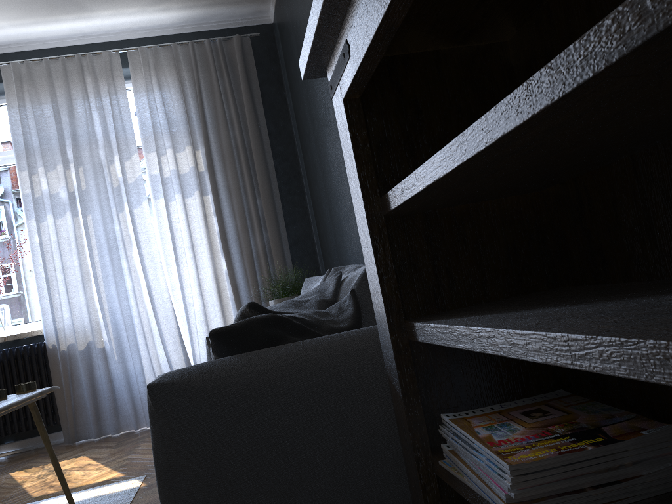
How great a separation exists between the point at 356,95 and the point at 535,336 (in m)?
0.63

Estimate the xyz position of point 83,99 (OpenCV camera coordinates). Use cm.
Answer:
(-186, -119, 428)

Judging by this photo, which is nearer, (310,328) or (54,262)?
(310,328)

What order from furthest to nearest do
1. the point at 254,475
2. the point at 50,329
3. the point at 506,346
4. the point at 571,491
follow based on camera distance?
the point at 50,329
the point at 254,475
the point at 571,491
the point at 506,346

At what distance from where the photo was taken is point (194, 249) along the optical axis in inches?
169

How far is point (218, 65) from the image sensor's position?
14.7 feet

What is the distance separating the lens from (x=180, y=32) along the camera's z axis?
4.62 m

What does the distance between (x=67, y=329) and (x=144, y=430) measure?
0.91 m

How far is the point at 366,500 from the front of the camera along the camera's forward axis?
1.17 meters

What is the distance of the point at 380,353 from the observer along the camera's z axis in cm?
122

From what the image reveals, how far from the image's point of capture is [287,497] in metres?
1.13

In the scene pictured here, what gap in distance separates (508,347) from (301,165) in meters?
4.13

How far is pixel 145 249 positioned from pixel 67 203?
0.66m

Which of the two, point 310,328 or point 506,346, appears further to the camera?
point 310,328

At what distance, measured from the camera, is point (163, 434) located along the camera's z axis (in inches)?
44.4

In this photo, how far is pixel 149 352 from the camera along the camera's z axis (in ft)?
13.6

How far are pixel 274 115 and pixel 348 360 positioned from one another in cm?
380

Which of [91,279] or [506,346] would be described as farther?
[91,279]

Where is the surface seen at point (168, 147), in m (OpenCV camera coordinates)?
(-1.26, -0.86, 4.38)

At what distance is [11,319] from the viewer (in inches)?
170

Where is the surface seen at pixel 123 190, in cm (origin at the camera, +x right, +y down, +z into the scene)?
(-157, -52, 430)

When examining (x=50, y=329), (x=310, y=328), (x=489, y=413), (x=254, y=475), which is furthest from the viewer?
(x=50, y=329)

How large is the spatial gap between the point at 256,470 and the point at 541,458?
604 millimetres
